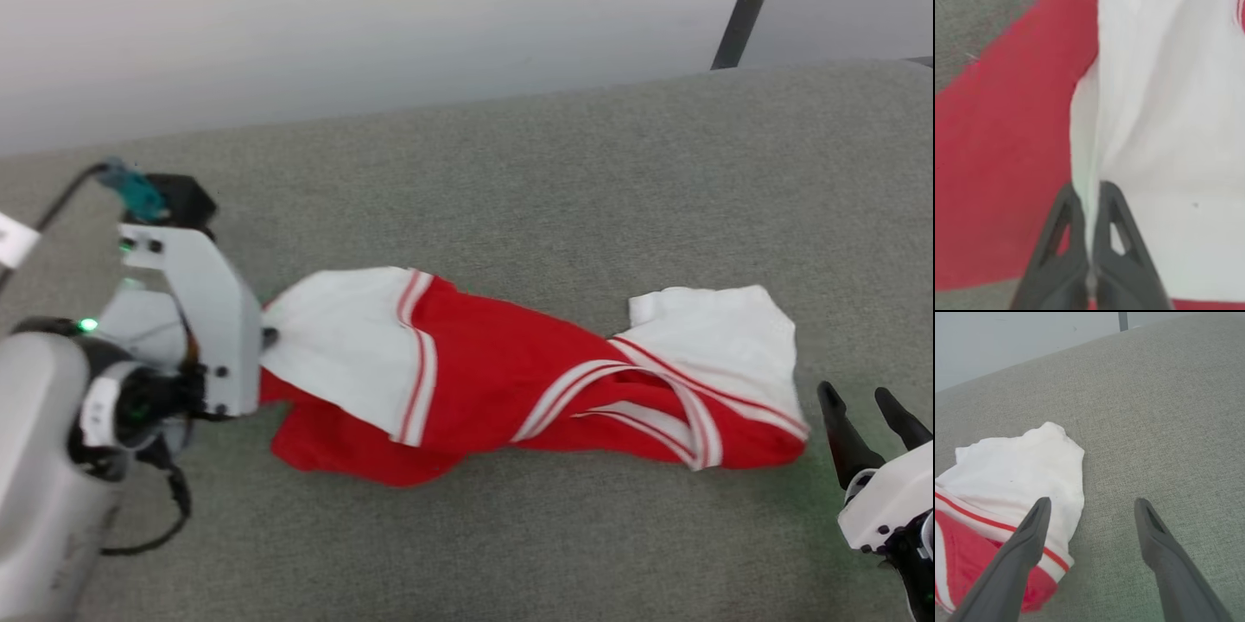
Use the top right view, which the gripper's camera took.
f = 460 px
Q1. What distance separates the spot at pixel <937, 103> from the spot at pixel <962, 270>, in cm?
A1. That's roughly 6.6 centimetres.

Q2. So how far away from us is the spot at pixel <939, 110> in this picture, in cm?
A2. Around 17.3 centimetres.

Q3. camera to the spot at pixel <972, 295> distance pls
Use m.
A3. I'd say 0.192 metres.

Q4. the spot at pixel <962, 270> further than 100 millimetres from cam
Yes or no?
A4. Yes.

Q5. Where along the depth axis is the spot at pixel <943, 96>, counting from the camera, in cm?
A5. About 17.8 centimetres from the camera.

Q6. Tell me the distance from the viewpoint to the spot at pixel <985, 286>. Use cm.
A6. It's roughly 19.3 centimetres from the lens.

